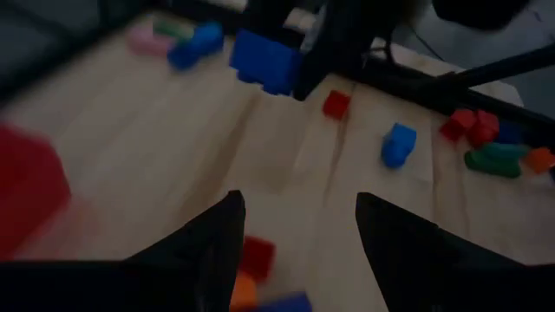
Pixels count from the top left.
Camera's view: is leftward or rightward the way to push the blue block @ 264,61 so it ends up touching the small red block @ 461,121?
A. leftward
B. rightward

B. rightward

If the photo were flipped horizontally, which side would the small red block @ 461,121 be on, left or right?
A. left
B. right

A. left

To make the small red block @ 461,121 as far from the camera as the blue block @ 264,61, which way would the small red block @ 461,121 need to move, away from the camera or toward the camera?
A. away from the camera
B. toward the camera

B. toward the camera

